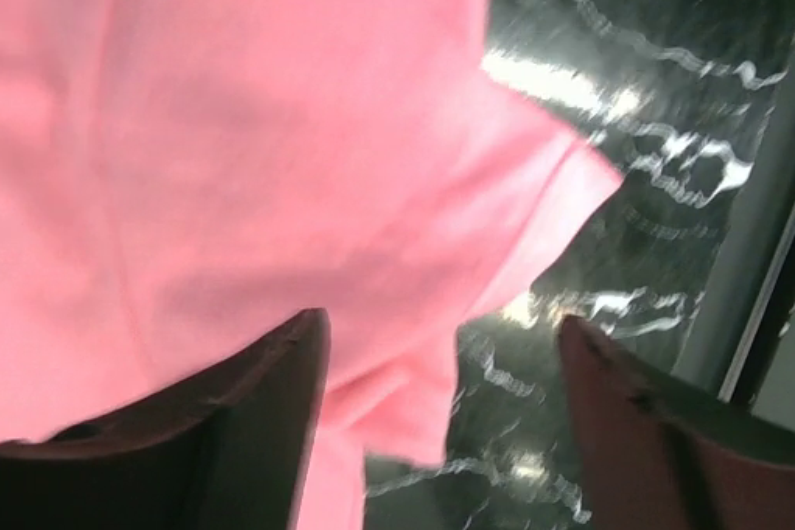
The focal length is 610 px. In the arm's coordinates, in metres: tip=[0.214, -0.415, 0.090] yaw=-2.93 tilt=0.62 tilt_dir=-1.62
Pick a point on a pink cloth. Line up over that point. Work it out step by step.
Pink cloth: at (226, 118)
Going straight down, the gripper lands at: (408, 256)
Gap right in the image ≈ -0.058 m
Gap up in the image ≈ 0.046 m
Image right, in the arm's axes = (cos(yaw), sin(yaw)) = (cos(-2.93), sin(-2.93)) = (-0.978, -0.210)
Image up, in the arm's axes = (-sin(yaw), cos(yaw)) = (0.210, -0.978)
Move = gap right · image right + gap up · image up = -0.058 · (-0.978, -0.210) + 0.046 · (0.210, -0.978) = (0.066, -0.033) m
New position = tip + move = (0.214, -0.415) + (0.066, -0.033) = (0.280, -0.448) m
Distance to move = √(0.066² + (-0.033)²) = 0.074 m
Lined up to begin with (within 0.02 m)? 0.074 ≥ 0.02, so no
